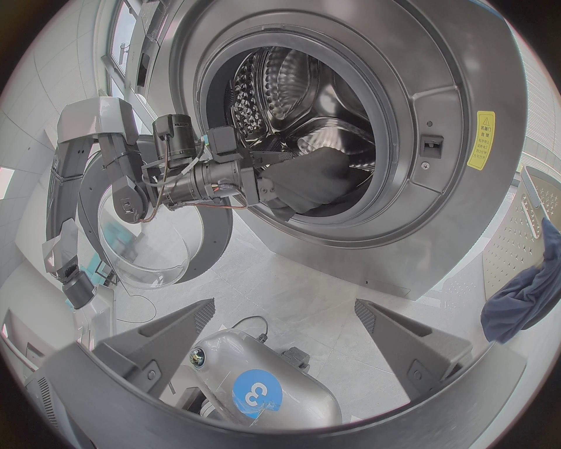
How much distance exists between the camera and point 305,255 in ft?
1.602

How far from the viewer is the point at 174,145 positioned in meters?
0.150

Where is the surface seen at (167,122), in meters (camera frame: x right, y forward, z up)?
(-0.131, 0.131, 0.118)

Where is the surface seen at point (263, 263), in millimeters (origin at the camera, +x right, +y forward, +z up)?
(-77, 691, -184)

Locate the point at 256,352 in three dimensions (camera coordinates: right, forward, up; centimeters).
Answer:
(-5.2, 26.5, -27.8)

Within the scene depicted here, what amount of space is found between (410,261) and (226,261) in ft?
2.645

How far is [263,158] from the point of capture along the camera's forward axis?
249 millimetres

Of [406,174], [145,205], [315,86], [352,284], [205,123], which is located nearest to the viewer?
[406,174]

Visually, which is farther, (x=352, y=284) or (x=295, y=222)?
(x=352, y=284)

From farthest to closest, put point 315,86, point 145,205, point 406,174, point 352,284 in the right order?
point 352,284, point 315,86, point 145,205, point 406,174

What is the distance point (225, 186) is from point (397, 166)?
0.202 metres

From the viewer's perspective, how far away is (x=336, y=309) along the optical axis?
44.0cm

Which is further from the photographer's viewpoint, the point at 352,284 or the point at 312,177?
the point at 352,284

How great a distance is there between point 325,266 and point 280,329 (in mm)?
275

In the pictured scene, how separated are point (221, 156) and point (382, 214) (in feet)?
0.756

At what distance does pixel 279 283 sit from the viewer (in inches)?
23.22

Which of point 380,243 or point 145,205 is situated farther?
point 380,243

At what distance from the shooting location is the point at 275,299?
553 mm

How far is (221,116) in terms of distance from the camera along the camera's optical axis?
0.785ft

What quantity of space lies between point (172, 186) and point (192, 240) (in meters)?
0.215

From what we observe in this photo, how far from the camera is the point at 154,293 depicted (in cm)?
92.1

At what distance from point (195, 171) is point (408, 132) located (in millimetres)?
239

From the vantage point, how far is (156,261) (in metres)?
0.316
